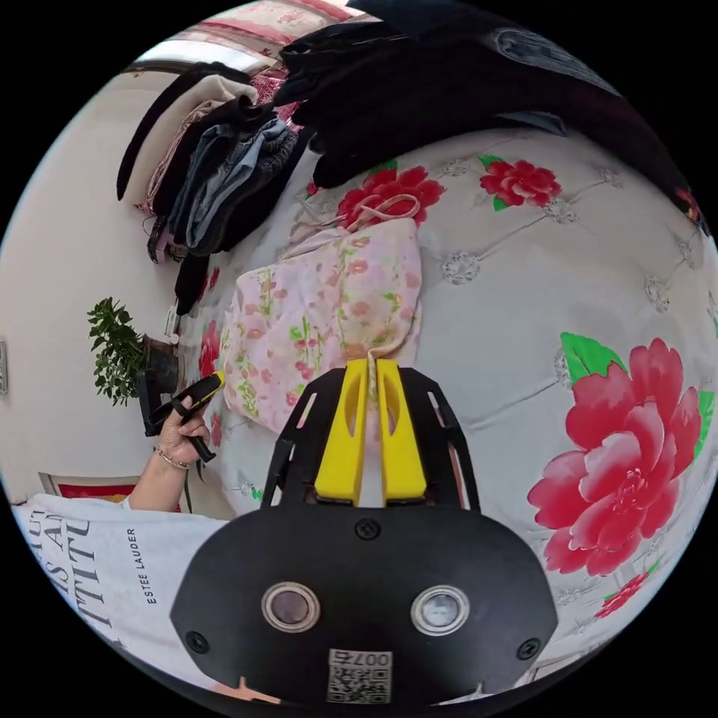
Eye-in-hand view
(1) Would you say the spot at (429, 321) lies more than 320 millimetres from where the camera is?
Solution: Nope.
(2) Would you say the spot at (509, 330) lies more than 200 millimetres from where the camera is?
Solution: Nope.
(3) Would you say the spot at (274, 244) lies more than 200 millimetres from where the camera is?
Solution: Yep.
